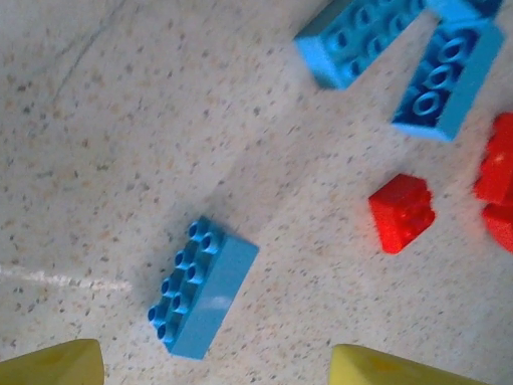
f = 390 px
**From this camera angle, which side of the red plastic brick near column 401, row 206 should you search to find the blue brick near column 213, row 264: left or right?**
left

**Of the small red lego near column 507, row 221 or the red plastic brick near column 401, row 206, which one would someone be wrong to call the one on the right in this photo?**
the red plastic brick

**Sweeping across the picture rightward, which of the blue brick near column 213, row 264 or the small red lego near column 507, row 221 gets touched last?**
the small red lego

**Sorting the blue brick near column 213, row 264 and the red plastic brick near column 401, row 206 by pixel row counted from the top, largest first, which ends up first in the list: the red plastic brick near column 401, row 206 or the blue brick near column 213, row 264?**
the blue brick

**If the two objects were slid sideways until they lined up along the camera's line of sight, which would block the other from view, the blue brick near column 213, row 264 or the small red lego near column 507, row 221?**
the blue brick

